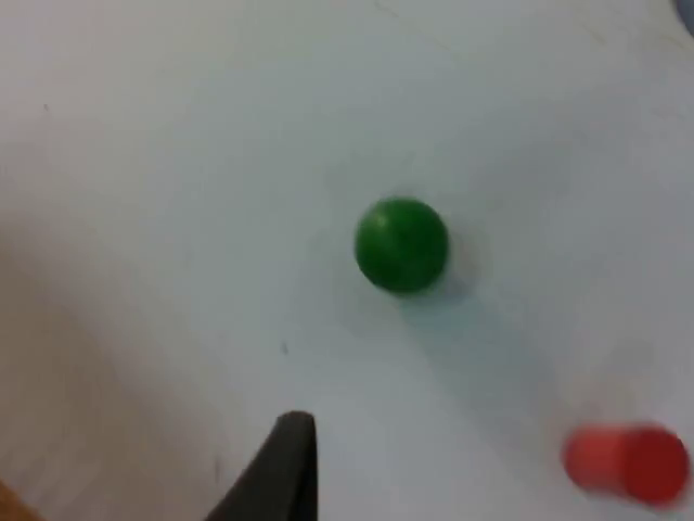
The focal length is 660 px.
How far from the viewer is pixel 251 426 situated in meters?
0.316

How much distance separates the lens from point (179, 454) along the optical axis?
1.021ft

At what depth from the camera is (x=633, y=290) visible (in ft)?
1.118

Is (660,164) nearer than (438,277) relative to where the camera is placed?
No

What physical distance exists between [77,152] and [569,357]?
274mm

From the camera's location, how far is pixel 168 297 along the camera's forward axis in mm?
330

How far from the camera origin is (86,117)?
35.4cm

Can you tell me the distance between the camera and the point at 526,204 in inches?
13.81

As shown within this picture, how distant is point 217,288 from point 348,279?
6.6 centimetres

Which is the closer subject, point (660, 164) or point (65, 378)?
point (65, 378)

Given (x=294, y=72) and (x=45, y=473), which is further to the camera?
(x=294, y=72)

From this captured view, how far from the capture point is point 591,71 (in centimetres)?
37.3

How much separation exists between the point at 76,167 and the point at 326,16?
6.32 inches

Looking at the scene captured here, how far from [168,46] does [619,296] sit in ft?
0.904

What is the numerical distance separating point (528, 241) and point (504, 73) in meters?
0.099

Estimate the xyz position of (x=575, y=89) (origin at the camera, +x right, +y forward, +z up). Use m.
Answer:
(0.127, 0.370, 0.105)

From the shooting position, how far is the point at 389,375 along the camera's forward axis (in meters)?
0.325

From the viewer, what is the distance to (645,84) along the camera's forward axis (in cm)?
37.2

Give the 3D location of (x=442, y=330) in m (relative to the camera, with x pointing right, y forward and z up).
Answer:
(0.049, 0.332, -0.026)

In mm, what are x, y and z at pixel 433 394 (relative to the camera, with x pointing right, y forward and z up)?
(43, 323, -56)

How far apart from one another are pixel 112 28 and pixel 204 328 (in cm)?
17.8
